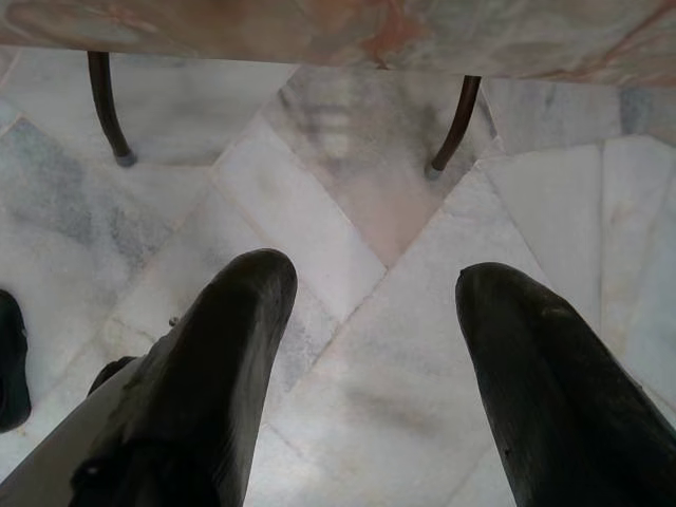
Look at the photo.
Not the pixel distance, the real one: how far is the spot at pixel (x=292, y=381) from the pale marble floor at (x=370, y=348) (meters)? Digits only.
0.131
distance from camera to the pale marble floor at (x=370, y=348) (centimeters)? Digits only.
65.3
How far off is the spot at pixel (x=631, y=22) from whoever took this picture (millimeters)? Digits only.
321
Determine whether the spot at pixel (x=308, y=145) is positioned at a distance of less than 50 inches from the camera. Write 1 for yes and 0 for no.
1
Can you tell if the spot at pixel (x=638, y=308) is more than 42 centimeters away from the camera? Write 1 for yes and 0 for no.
1
